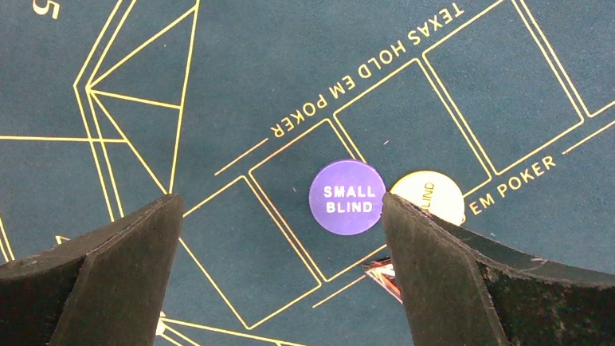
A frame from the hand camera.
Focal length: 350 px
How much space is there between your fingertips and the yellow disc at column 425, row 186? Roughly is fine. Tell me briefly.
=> Close to 110 millimeters.
